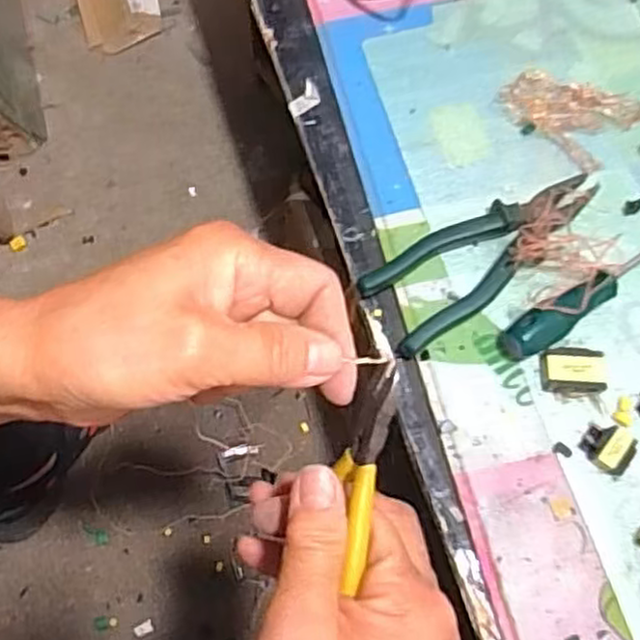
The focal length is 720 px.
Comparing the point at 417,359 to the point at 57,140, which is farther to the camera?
the point at 57,140

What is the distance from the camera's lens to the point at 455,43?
638 mm

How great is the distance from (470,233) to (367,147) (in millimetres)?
118

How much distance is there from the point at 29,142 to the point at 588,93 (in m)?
0.668

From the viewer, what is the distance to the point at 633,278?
1.839 ft

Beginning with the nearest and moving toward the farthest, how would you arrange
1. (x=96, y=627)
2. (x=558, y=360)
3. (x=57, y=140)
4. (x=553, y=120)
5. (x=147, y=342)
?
(x=147, y=342), (x=558, y=360), (x=553, y=120), (x=96, y=627), (x=57, y=140)

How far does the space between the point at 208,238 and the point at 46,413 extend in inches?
3.46

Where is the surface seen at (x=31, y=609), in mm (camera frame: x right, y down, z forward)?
(-296, 295, 727)

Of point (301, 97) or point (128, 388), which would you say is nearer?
point (128, 388)

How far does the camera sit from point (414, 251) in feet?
1.829

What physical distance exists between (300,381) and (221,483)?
0.541m

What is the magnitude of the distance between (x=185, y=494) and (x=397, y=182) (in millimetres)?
405

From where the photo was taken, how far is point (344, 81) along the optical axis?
0.624 metres

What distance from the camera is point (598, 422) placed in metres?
0.519

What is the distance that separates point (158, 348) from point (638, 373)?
0.414 meters

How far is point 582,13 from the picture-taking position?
65.5 cm

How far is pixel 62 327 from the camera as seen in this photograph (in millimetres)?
233

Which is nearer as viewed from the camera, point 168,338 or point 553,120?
point 168,338

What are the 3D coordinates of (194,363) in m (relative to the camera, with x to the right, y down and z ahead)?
(-0.041, 0.014, 0.229)

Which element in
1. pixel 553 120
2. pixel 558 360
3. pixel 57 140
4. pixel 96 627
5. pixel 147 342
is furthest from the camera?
pixel 57 140

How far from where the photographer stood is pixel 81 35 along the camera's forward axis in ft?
3.257

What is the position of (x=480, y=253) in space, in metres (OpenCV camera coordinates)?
(0.123, -0.053, 0.567)

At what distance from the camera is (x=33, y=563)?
741 millimetres
